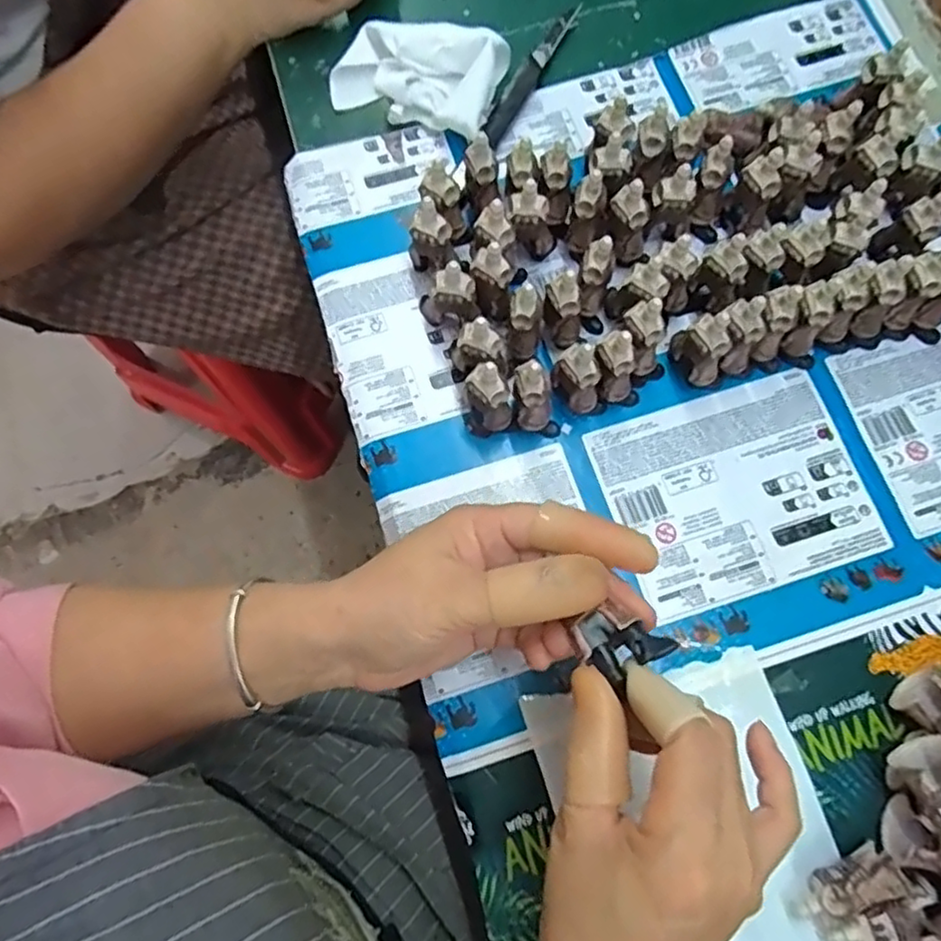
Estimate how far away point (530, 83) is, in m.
0.420
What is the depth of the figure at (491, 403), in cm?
33.6
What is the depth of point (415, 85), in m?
0.395
